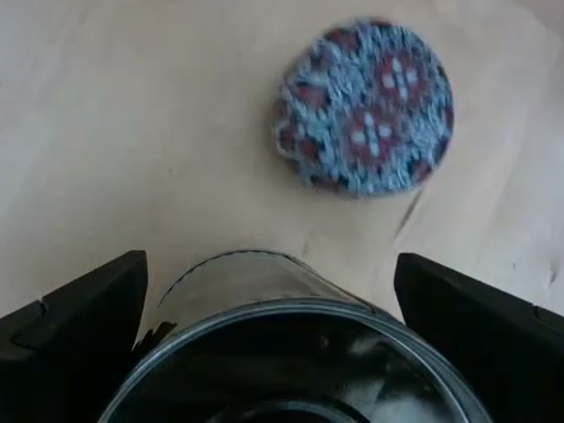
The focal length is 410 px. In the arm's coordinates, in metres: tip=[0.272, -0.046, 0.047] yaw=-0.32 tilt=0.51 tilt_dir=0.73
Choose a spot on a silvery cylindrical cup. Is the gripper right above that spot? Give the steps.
Silvery cylindrical cup: pixel (292, 339)
Spot straight below the gripper: (223, 259)
Offset right in the image ~ -0.006 m, after correcting for the viewing angle (in raw pixels, the point is right of the landing spot)
Offset up in the image ~ -0.011 m
Image right, in the arm's axes = (cos(yaw), sin(yaw)) = (cos(-0.32), sin(-0.32)) = (0.949, -0.315)
Image up, in the arm's axes = (-sin(yaw), cos(yaw)) = (0.315, 0.949)
Move = offset right * image right + offset up * image up = -0.006 * (0.949, -0.315) + (-0.011) * (0.315, 0.949) = (-0.009, -0.009) m
Target = tip + move = (0.272, -0.046) + (-0.009, -0.009) = (0.263, -0.055) m
Distance to move = sqrt((-0.009)**2 + (-0.009)**2) = 0.013 m
Lined up (within 0.02 m)? 0.013 < 0.02, so yes
